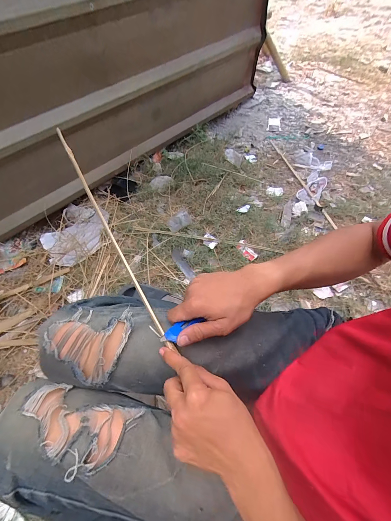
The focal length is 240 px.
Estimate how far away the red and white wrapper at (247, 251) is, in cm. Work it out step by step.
Edges: (239, 241), (256, 258)
Physical span ≈ 9.3 cm
Span in the image = √((256 - 239)² + (258 - 241)²) = 24 px
Depth = focal length × physical span / span in the image = 240 × 9.3 / 24 = 93.0 cm
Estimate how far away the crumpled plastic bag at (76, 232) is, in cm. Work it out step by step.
Edges: (46, 251), (98, 217)
Physical span ≈ 25.1 cm
Span in the image = √((98 - 46)² + (251 - 217)²) = 62 px
Depth = focal length × physical span / span in the image = 240 × 25.1 / 62 = 97.2 cm
